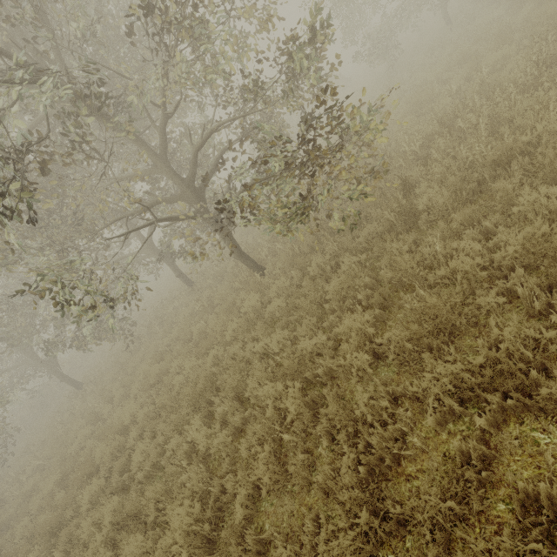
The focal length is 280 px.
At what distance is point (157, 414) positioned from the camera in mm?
7934

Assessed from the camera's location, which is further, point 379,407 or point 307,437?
point 307,437

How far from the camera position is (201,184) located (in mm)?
8070

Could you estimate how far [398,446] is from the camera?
3.12m

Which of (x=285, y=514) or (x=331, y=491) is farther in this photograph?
(x=285, y=514)

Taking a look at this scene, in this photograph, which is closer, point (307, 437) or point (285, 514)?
point (285, 514)

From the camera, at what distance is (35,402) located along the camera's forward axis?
21.0 meters

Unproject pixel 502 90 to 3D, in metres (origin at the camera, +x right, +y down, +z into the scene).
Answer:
(4.68, -3.94, 5.82)

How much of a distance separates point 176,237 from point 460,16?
17.9 metres

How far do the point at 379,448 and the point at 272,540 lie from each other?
74.9 inches

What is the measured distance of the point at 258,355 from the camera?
6.19 metres

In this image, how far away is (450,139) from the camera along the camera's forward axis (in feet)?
20.0

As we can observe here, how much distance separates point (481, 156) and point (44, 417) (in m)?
25.7

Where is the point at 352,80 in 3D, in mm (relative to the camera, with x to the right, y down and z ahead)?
(7088, -19084, 26844)

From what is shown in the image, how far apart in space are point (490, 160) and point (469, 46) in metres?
8.33

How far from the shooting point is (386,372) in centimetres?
402

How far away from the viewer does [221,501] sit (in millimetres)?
4391

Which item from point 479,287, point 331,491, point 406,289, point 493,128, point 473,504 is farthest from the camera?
point 493,128

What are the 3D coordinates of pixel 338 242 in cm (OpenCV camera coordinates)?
(141, -86, 661)

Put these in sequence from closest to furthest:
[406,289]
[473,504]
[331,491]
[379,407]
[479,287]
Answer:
[473,504]
[331,491]
[379,407]
[479,287]
[406,289]

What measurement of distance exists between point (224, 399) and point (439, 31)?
19.9 meters

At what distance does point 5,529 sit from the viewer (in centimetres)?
984

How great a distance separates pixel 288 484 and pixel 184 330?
25.3 ft
